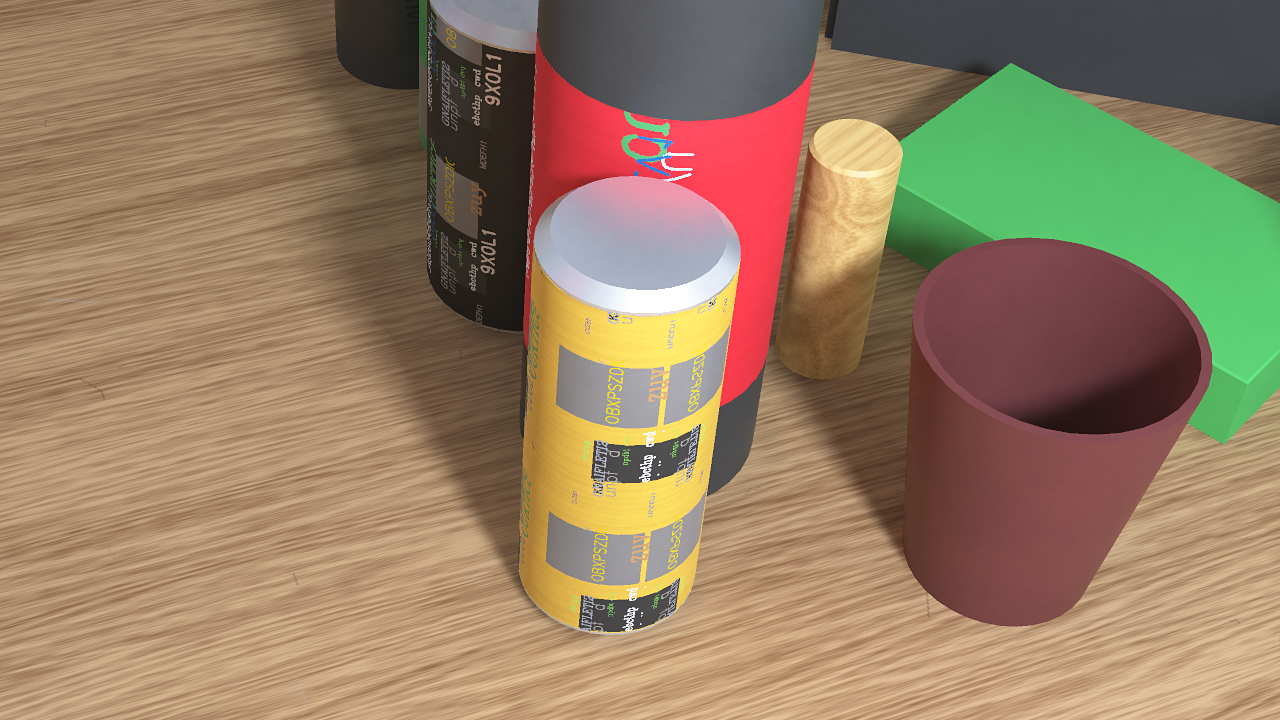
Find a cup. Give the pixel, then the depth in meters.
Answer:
[1047,365], 0.602 meters

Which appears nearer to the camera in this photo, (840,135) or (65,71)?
(840,135)

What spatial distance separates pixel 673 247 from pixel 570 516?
0.288ft

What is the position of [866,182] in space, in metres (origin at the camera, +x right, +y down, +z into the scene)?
(0.069, -0.054, 0.605)

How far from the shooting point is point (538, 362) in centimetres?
51.9

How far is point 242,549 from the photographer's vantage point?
1.943ft

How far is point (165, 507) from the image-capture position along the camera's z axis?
60.2cm

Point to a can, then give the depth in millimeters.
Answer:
[622,399], 508 millimeters

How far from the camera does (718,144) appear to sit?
52.0 cm

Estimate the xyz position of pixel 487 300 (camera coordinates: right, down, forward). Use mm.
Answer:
(-50, -20, 656)

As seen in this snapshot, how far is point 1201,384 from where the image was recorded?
1.771 feet

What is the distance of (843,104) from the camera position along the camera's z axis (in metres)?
0.78

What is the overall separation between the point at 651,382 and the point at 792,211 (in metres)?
0.24

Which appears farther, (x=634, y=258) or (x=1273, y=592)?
(x=1273, y=592)

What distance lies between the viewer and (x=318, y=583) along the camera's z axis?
0.58 metres

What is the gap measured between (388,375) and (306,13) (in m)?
0.21

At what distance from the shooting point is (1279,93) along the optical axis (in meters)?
0.78

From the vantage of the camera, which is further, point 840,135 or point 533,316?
point 840,135

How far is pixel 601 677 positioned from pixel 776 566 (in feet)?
0.23
